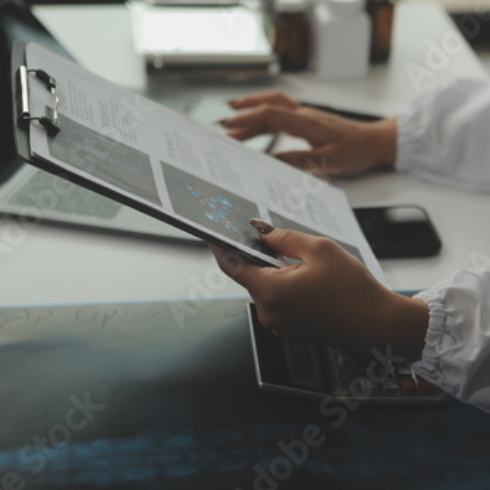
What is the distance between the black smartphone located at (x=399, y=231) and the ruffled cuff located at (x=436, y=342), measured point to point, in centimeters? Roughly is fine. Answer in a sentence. Measured point to point, the black smartphone located at (x=399, y=231) and the ruffled cuff located at (x=436, y=342) are 20 cm apart.
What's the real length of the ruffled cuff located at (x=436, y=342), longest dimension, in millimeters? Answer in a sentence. The physical length of the ruffled cuff located at (x=436, y=342) comes to roughly 83 mm.
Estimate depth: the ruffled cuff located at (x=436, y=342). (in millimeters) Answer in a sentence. In camera coordinates, the ruffled cuff located at (x=436, y=342) has a depth of 1023 mm.
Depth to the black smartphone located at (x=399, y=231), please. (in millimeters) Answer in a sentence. Along the camera's viewing axis, the black smartphone located at (x=399, y=231) is 1204 mm out.
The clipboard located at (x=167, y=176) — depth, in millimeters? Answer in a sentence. The clipboard located at (x=167, y=176) is at a depth of 1037 mm.
